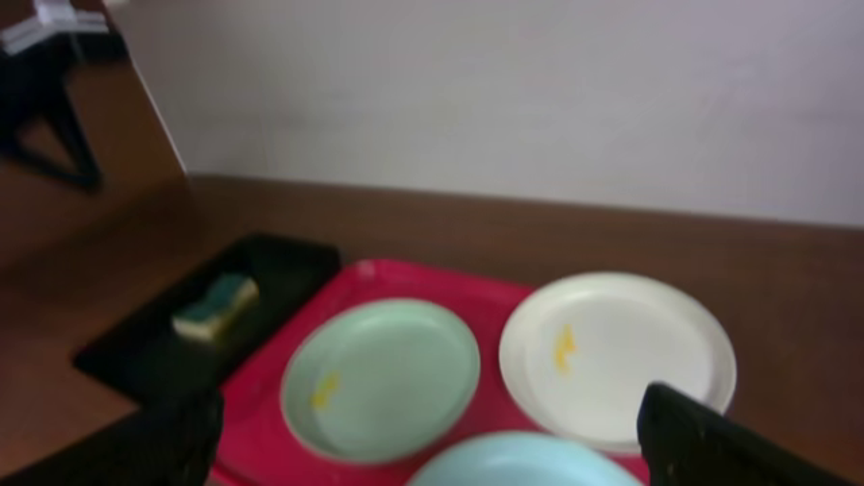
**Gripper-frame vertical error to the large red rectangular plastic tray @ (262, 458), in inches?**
10 inches down.

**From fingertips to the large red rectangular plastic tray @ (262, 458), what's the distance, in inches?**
13 inches.

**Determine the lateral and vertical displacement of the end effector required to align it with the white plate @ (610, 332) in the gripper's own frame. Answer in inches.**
7 inches to the right and 7 inches down.

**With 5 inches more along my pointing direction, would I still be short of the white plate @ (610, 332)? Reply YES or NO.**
YES.

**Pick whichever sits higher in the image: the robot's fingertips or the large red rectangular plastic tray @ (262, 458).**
The robot's fingertips.

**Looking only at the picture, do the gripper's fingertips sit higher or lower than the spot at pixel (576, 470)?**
Higher.

